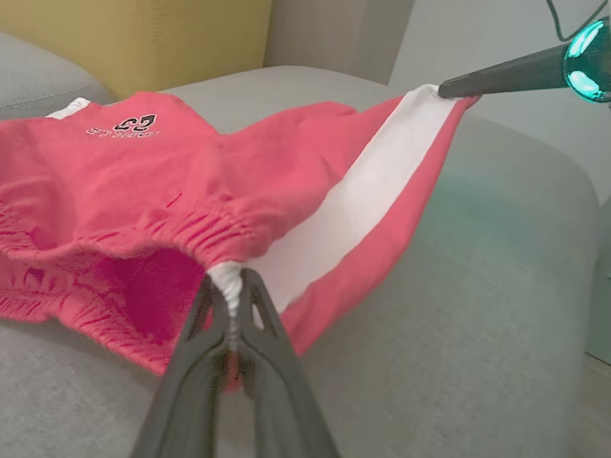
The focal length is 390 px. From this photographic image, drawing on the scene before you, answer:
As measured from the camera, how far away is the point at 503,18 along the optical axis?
0.834 m

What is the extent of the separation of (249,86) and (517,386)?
438 millimetres

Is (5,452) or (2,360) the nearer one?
(5,452)

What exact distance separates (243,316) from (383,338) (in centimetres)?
14.9

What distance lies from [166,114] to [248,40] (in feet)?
1.504

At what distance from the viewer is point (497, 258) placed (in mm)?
312

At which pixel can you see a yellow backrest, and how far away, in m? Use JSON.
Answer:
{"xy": [82, 10], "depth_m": 0.587}

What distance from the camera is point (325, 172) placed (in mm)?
224

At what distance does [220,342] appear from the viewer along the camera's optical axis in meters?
0.075

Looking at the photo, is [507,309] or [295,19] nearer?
[507,309]

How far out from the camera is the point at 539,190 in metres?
0.436

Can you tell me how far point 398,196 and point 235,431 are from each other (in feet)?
0.483

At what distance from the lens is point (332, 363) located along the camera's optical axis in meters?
0.193

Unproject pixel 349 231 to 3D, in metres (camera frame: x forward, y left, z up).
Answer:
(0.187, -0.020, -0.001)

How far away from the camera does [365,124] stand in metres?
0.292

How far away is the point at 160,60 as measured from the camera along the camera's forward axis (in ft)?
1.926

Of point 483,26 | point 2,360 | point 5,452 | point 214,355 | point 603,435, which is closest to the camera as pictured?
point 214,355

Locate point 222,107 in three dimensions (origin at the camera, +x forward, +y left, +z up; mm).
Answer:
(420, 91, 134)
